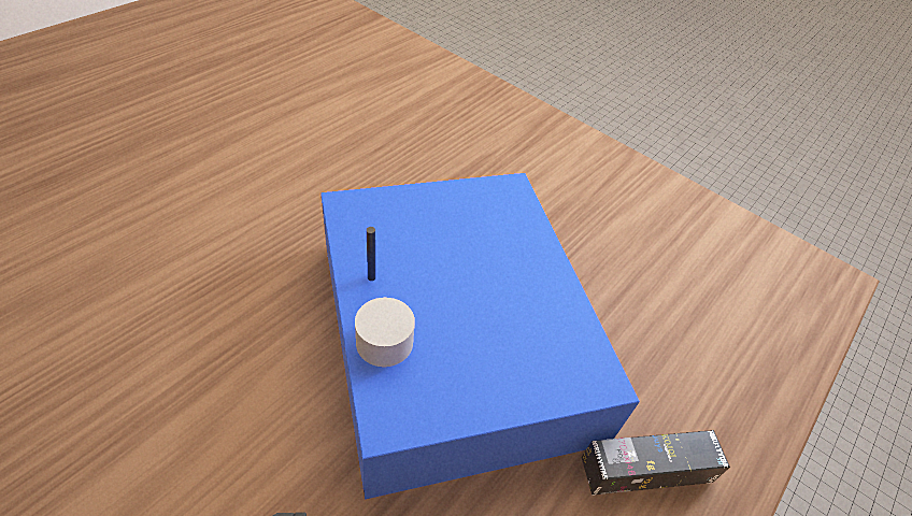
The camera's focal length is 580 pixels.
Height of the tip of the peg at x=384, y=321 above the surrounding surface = 2.2 cm
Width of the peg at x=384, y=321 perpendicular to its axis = 3.4 cm
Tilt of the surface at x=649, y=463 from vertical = 90 deg
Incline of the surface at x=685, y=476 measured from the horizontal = 89 deg
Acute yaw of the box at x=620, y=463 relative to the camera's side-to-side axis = 7 deg
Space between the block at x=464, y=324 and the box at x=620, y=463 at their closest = 0.4 cm
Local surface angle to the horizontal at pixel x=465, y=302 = 0 deg
